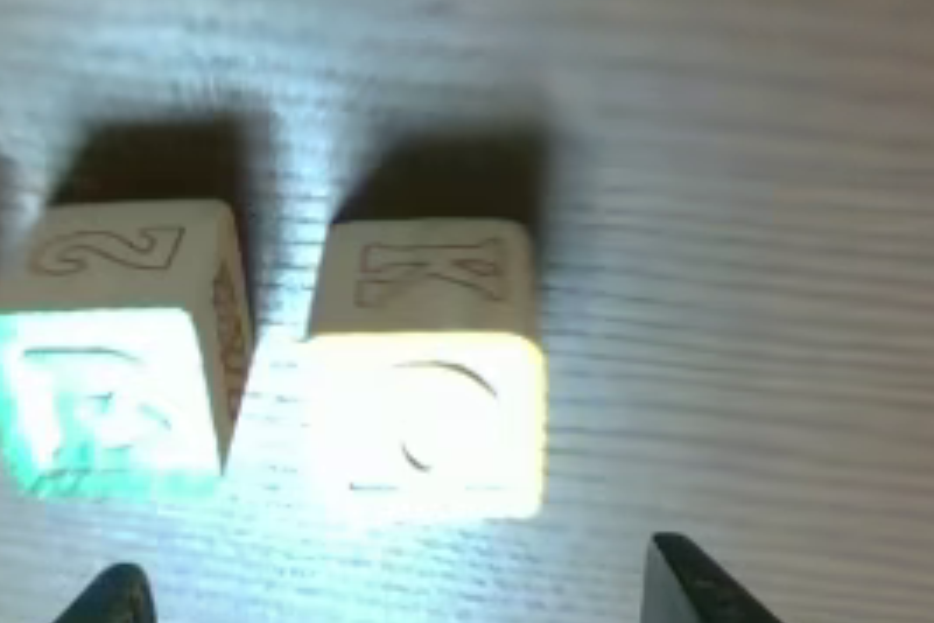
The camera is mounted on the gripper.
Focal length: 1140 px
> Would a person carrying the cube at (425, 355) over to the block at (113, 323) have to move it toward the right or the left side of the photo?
left
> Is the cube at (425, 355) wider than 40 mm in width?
no
